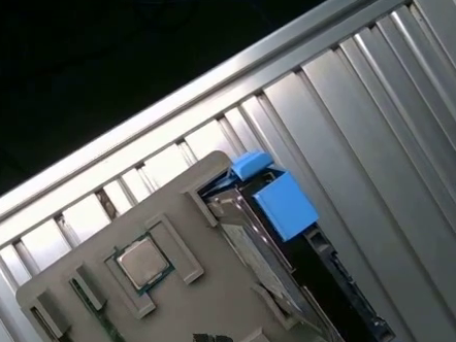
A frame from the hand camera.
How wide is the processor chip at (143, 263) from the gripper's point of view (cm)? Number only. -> 3
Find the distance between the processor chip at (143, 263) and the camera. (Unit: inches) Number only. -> 13
